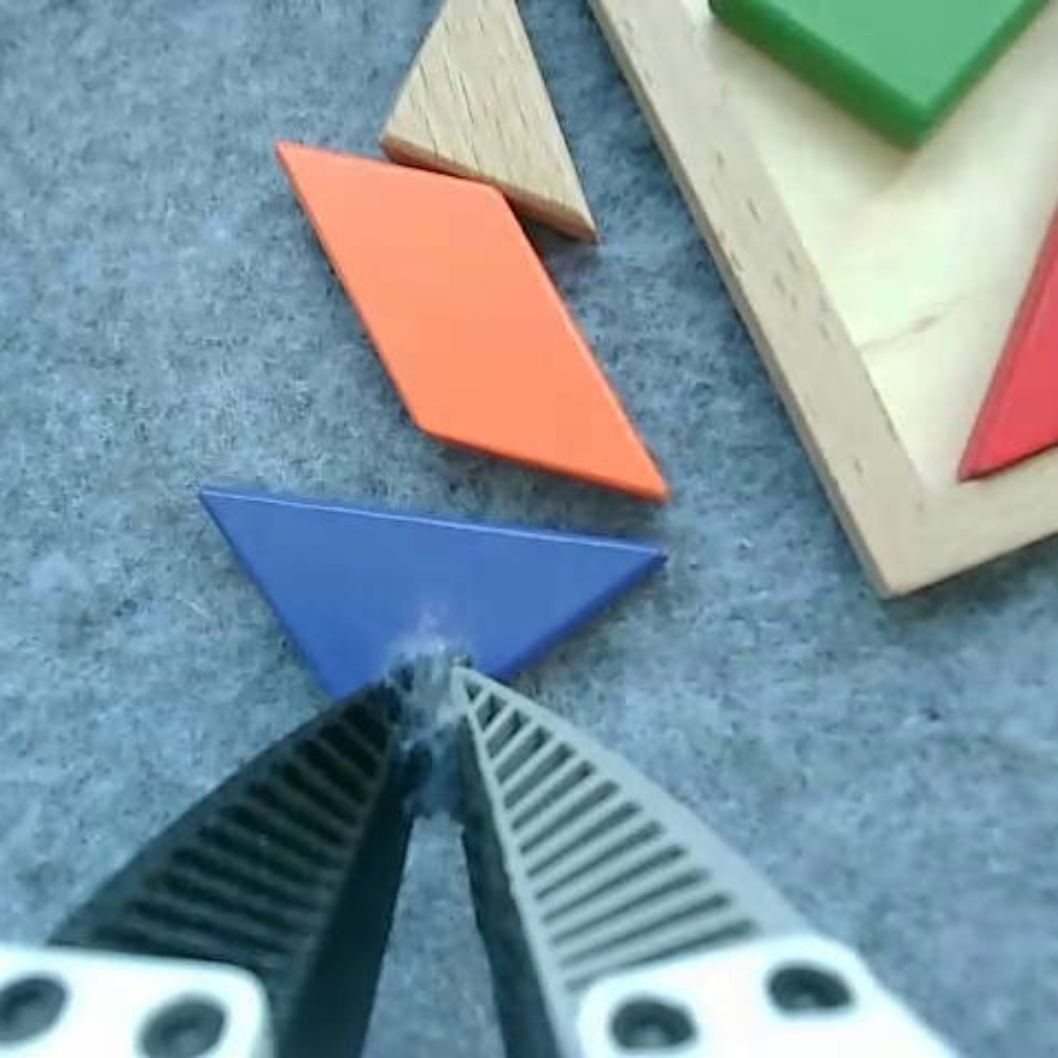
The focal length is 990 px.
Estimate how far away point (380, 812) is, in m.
0.10
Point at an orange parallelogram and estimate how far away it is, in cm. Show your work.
Location: (488, 358)
Opposite edges: (388, 369), (549, 278)
Apparent span = √((549 - 388)² + (369 - 278)²) = 185 px
Actual span ≈ 2.5 cm
Depth = focal length × actual span / apparent span = 990 × 2.5 / 185 = 13.4 cm
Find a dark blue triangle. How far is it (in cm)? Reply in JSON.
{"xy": [375, 589], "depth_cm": 13.4}
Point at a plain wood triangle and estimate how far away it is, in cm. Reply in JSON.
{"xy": [472, 115], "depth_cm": 13.8}
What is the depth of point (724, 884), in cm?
8.6
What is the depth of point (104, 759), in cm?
14.9
